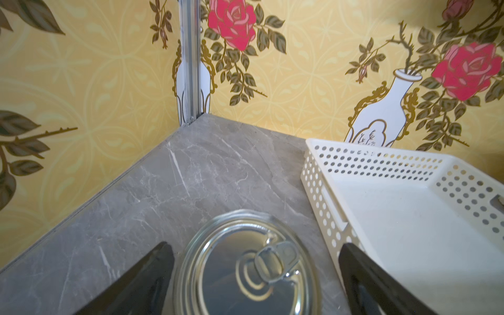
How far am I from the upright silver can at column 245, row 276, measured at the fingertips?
2.3 cm.
